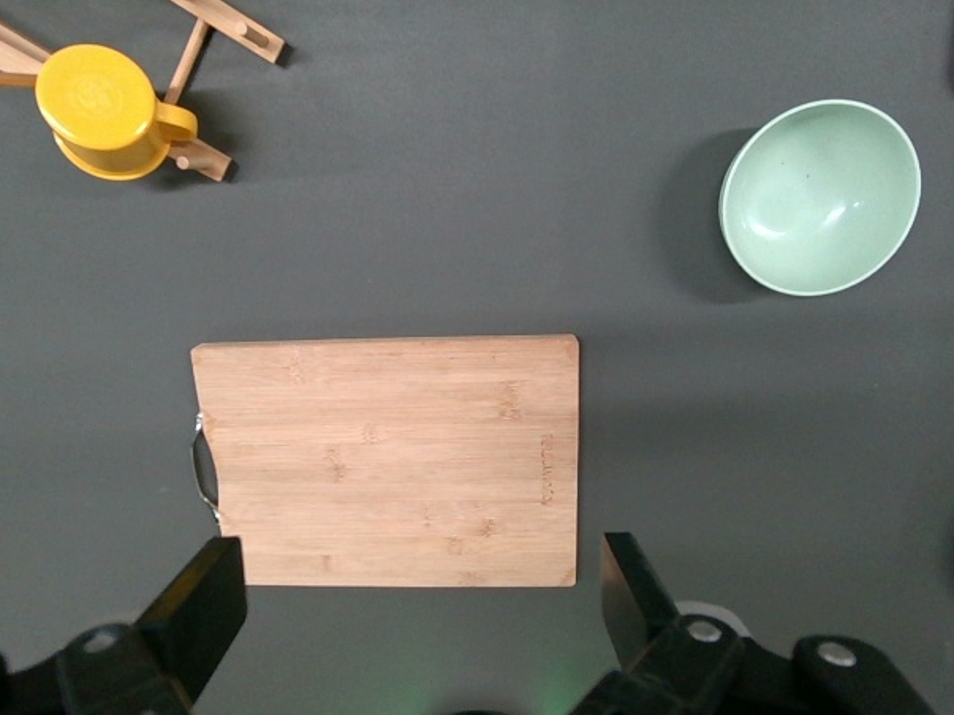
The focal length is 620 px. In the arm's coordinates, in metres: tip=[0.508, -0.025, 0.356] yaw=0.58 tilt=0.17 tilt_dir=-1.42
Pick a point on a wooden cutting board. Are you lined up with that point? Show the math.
Wooden cutting board: at (401, 461)
Going straight down, the gripper lands at: (481, 312)
Gap right in the image: about -0.072 m
Gap up in the image: about -0.131 m
Image right, in the arm's axes = (cos(yaw), sin(yaw)) = (cos(0.58), sin(0.58)) = (0.836, 0.548)
Image up, in the arm's axes = (-sin(yaw), cos(yaw)) = (-0.548, 0.836)
Move = gap right * image right + gap up * image up = -0.072 * (0.836, 0.548) + (-0.131) * (-0.548, 0.836) = (0.012, -0.149) m
New position = tip + move = (0.508, -0.025) + (0.012, -0.149) = (0.520, -0.174) m
Length of the move = sqrt(0.012^2 + (-0.149)^2) = 0.149 m
Lined up (within 0.02 m)? 0.149 >= 0.02, so no
